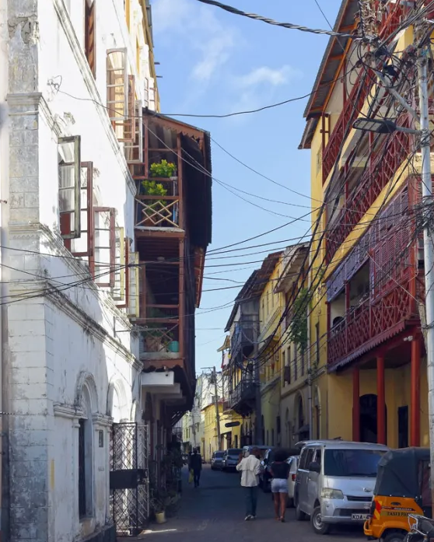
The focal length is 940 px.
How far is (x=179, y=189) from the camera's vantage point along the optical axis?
24565mm

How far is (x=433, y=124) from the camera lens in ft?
67.8

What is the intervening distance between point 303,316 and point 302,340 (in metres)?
1.15

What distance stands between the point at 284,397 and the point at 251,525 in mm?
30442

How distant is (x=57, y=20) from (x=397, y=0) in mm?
9916

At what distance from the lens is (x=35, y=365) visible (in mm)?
12159

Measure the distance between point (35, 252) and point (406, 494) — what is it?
7.27m

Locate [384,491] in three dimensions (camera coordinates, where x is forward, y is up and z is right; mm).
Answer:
(15281, -3554, 2709)

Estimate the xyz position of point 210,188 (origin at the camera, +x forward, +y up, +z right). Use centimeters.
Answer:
(2928, 257, -21)

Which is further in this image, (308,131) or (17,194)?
(308,131)

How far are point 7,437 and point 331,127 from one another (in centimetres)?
2537

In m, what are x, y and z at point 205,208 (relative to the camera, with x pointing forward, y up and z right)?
(31.34, 2.08, -0.38)

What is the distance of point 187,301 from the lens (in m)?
29.8

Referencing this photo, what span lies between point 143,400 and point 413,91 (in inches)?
520

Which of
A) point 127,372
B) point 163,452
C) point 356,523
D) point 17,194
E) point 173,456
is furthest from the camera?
point 163,452

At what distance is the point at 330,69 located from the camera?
102ft

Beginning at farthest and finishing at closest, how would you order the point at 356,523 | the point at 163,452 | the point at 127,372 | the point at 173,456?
the point at 163,452 → the point at 173,456 → the point at 127,372 → the point at 356,523

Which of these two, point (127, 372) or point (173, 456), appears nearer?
point (127, 372)

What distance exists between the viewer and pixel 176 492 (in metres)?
28.2

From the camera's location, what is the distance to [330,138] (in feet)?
104

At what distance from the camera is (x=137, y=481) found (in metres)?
19.4

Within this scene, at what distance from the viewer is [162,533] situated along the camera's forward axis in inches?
814

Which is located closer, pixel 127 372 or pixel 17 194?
pixel 17 194
